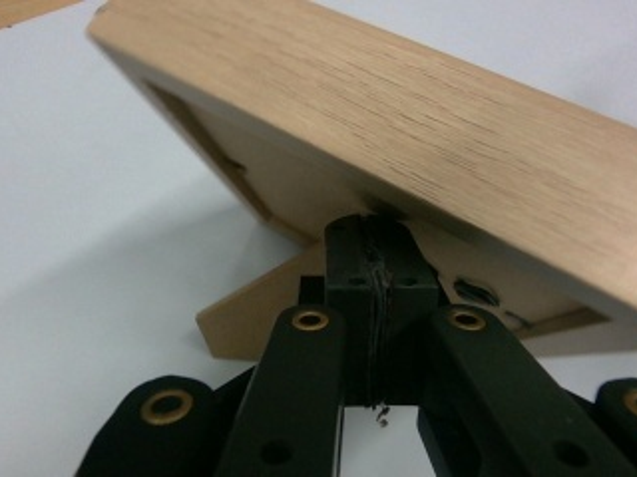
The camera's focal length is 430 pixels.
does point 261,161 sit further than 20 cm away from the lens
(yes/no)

No.

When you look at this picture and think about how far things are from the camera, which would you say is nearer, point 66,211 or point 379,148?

Point 379,148, by the look of it.

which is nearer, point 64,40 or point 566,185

That would be point 566,185.

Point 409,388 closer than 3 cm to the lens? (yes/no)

No.

